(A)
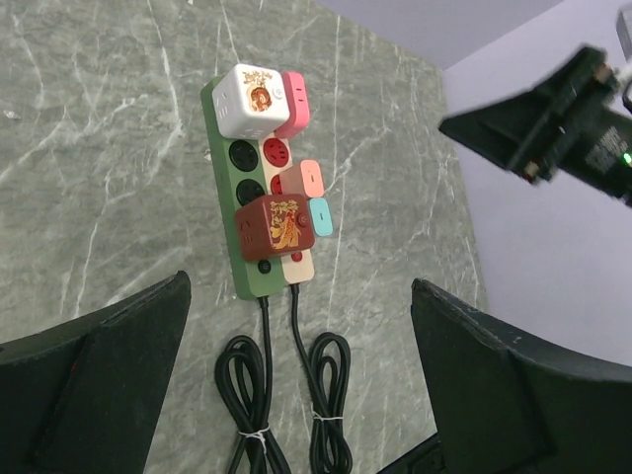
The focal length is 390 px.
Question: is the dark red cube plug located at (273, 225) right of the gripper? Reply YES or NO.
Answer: NO

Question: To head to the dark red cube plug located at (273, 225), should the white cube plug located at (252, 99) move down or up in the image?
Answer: Down

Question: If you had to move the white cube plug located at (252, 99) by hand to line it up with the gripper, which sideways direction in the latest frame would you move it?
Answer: Right

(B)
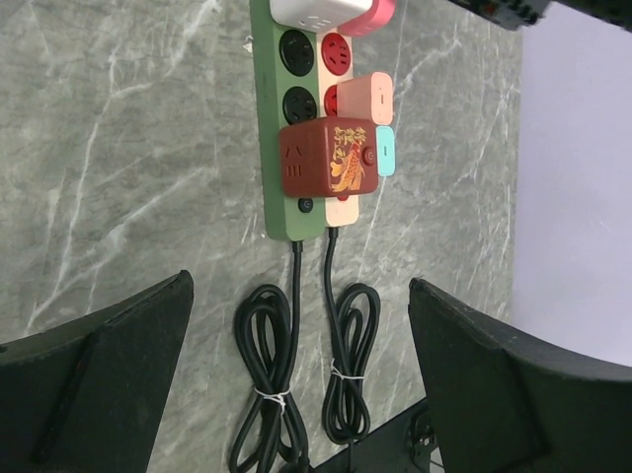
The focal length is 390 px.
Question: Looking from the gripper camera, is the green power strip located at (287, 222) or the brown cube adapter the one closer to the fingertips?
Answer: The brown cube adapter

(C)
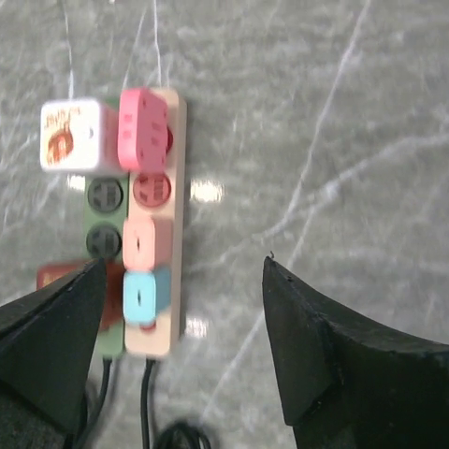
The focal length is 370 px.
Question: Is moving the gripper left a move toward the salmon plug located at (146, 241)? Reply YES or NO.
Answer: YES

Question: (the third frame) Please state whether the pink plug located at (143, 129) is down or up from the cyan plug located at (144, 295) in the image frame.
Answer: Up

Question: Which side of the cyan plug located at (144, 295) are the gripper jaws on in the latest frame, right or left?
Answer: Right

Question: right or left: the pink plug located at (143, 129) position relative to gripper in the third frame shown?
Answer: Left

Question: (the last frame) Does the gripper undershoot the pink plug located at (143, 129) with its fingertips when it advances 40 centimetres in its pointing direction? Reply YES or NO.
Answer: NO

